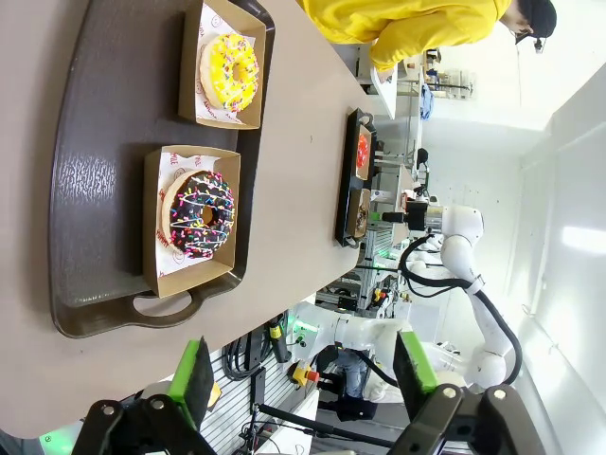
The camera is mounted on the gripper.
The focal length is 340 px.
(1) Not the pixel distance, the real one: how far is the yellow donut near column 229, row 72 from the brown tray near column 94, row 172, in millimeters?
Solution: 184 millimeters
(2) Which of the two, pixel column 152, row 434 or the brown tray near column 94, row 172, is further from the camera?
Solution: The brown tray near column 94, row 172
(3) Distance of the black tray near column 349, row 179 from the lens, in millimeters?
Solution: 894 millimeters
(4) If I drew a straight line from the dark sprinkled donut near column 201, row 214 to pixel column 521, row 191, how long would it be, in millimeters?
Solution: 4822 millimeters
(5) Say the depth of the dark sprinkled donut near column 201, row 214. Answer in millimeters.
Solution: 343 millimeters
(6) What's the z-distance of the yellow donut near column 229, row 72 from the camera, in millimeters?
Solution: 347 millimeters
